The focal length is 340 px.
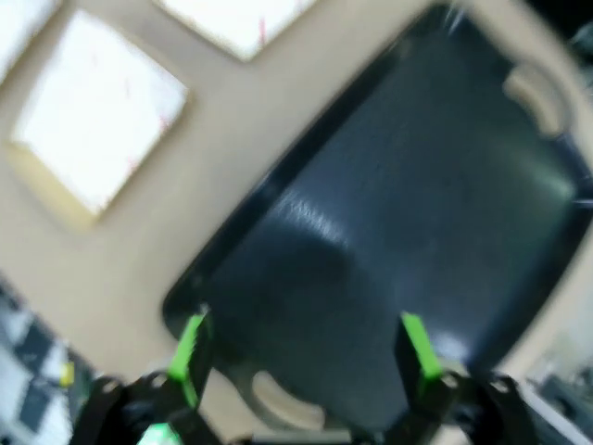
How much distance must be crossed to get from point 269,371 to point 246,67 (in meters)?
0.261

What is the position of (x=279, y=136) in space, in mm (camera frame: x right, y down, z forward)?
(-14, -75, 262)

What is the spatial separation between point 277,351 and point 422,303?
135 millimetres

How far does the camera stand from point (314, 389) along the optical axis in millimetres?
286

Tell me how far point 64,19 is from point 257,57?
21.5 cm

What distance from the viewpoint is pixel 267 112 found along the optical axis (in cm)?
25.9

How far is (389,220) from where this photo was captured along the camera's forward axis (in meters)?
0.271

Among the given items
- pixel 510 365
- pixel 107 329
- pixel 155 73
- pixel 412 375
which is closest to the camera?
pixel 412 375

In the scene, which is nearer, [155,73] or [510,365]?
[155,73]

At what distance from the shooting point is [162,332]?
275 millimetres

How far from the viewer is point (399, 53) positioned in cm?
24.8

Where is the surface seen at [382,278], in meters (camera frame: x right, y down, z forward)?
(0.072, 0.040, 0.276)

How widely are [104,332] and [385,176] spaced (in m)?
0.290

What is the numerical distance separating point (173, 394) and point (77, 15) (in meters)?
0.352

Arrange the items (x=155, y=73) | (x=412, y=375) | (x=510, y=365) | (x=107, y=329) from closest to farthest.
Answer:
(x=412, y=375), (x=155, y=73), (x=107, y=329), (x=510, y=365)

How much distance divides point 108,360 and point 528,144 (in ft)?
1.532

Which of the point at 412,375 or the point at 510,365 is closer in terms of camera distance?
the point at 412,375

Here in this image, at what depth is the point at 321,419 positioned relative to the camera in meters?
0.287

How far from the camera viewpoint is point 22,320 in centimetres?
40.2

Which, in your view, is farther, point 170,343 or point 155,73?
point 170,343

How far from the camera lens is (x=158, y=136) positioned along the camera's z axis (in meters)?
0.255

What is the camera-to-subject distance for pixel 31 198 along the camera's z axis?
251 mm

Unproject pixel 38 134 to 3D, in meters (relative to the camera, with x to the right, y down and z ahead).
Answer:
(-0.247, -0.091, 0.244)
